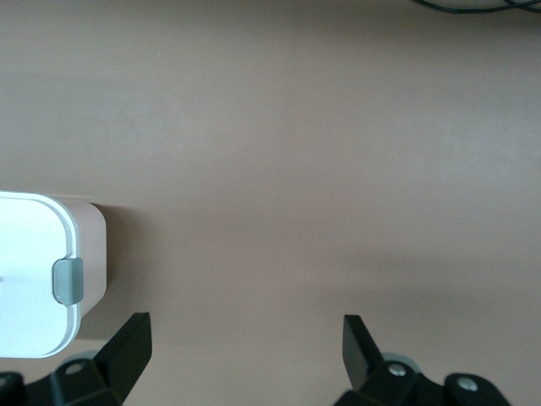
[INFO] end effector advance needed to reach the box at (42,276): 11.1 in
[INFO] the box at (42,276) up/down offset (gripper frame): 2.9 in down
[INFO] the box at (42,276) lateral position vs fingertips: 12.0 in to the left
